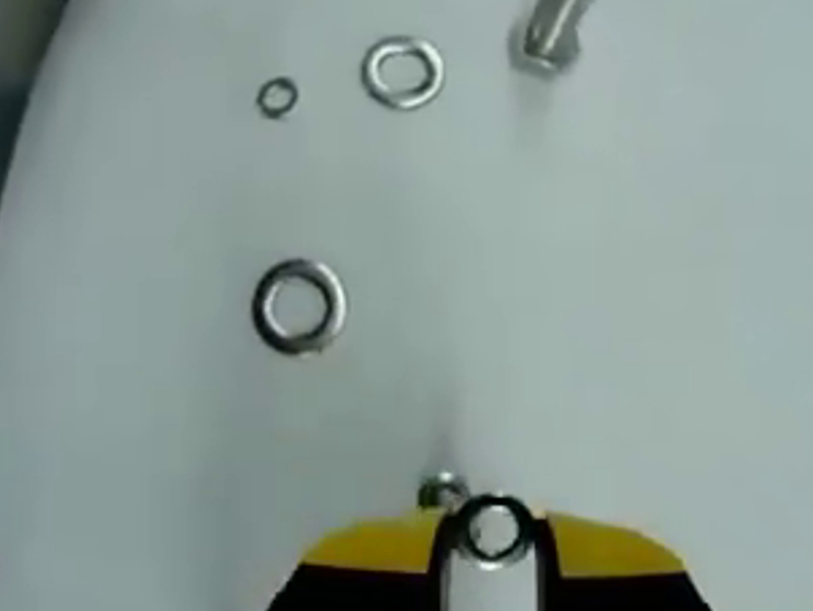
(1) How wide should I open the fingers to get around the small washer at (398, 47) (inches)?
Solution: 1.3
